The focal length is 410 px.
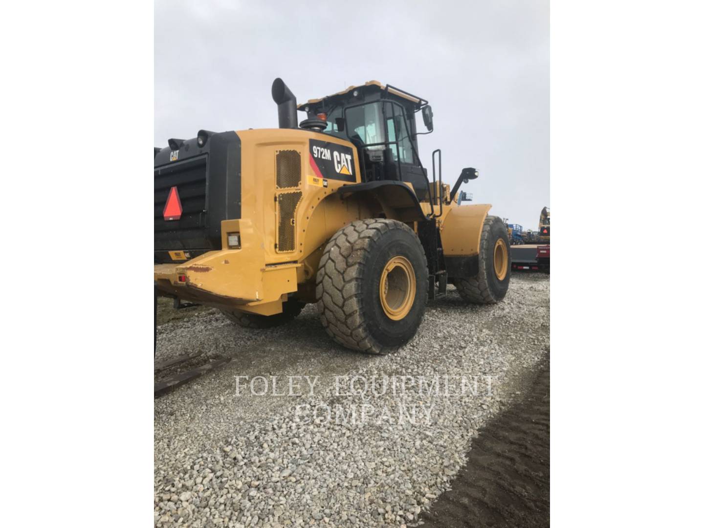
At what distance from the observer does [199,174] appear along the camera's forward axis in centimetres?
346

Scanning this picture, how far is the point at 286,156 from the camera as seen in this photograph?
357 centimetres

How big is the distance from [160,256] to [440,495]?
3065mm

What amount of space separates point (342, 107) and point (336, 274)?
2.54 meters

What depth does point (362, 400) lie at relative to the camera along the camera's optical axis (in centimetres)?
302

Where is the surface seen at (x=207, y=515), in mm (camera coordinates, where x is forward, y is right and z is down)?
(1949, -679, 1180)

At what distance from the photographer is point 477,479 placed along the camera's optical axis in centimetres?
220

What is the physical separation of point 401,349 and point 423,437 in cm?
148

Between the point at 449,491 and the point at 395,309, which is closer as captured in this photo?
the point at 449,491

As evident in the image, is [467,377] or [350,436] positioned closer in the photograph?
[350,436]

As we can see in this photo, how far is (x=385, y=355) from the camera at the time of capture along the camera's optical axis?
3848 millimetres

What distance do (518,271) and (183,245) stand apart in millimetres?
8476

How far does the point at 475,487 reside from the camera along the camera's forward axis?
7.00ft

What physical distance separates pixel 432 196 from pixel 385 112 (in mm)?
1491

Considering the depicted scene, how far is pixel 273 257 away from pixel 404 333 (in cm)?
149

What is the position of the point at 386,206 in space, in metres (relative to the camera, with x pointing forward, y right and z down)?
(4.75, 0.40, -0.66)

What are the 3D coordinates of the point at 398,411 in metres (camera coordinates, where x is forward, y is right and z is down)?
(2.87, 0.32, 1.02)

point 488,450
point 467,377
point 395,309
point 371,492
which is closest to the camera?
point 371,492

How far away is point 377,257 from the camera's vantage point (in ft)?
12.2

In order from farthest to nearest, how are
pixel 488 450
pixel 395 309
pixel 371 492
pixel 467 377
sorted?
pixel 395 309, pixel 467 377, pixel 488 450, pixel 371 492

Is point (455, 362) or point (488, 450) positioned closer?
point (488, 450)

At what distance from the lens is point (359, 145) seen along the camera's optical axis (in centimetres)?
454

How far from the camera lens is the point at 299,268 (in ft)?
12.3
